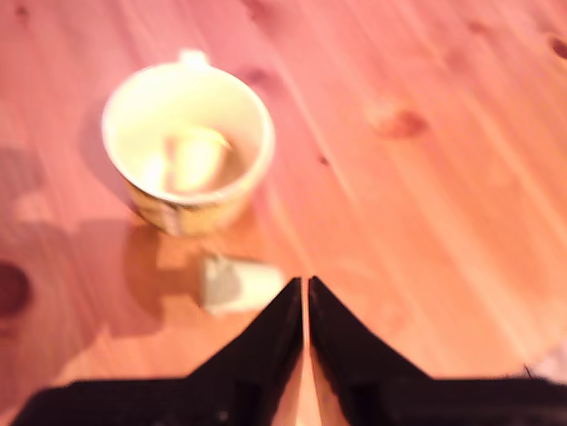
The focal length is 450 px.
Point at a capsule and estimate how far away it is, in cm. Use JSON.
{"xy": [236, 283], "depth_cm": 25.1}
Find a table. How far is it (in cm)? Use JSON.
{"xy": [441, 179], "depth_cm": 33.6}
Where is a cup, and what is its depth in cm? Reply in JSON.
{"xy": [185, 149], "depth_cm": 27.2}
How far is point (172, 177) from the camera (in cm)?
27.3
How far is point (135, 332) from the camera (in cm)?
25.9
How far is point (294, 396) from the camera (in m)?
0.101
